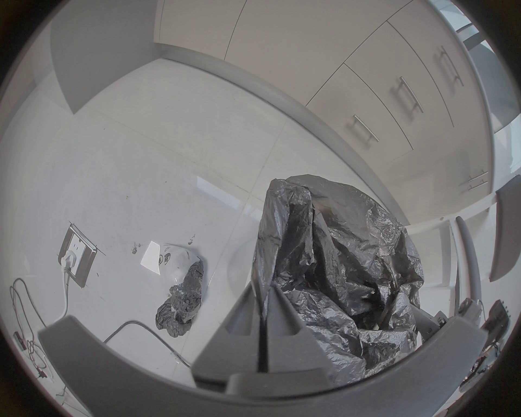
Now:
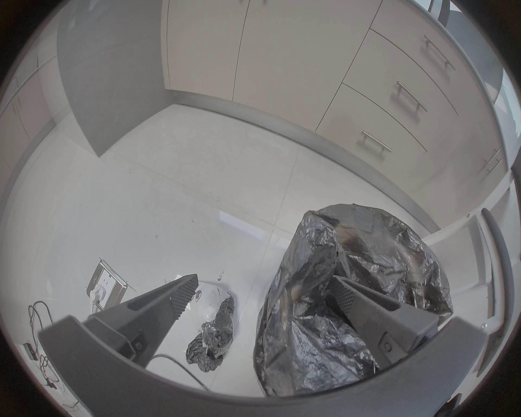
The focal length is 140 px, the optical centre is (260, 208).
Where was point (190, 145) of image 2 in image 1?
[171, 102]
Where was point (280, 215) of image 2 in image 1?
[257, 184]
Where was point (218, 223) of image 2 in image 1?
[192, 186]
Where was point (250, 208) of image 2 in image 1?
[227, 173]
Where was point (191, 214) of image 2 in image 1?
[165, 174]
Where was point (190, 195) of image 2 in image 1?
[165, 154]
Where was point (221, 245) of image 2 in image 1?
[193, 208]
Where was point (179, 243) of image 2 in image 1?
[151, 204]
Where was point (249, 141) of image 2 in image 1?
[235, 105]
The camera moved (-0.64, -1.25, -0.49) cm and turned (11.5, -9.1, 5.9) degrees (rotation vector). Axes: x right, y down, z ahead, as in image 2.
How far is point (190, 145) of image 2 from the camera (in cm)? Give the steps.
In image 1: (171, 102)
Lens distortion: too large to triangulate
Depth ≈ 48.3 cm
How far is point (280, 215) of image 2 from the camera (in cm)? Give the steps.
In image 1: (257, 184)
Lens distortion: small
With the camera's turn undone = (257, 184) rotated by (-11.5, 9.1, -5.9) degrees = (278, 212)
Disparity in y = 212 - 215 = -3 px, too small to triangulate
Depth ≈ 41.9 cm
